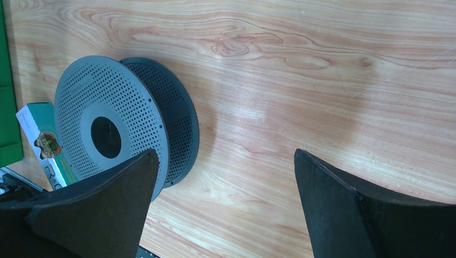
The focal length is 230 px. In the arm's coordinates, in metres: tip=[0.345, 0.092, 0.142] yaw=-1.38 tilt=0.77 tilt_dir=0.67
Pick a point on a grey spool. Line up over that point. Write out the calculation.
Grey spool: at (162, 83)
Spot straight below the gripper: (266, 121)
Offset right in the image ≈ -0.142 m
Offset up in the image ≈ 0.043 m
Image right, in the arm's axes = (cos(yaw), sin(yaw)) = (cos(-1.38), sin(-1.38)) = (0.190, -0.982)
Image up, in the arm's axes = (-sin(yaw), cos(yaw)) = (0.982, 0.190)
Move = offset right · image right + offset up · image up = -0.142 · (0.190, -0.982) + 0.043 · (0.982, 0.190) = (0.015, 0.148) m
Target = tip + move = (0.345, 0.092) + (0.015, 0.148) = (0.360, 0.240) m
Length of the move = √(0.015² + 0.148²) = 0.149 m
Lined up already (within 0.02 m)? 0.149 ≥ 0.02, so no
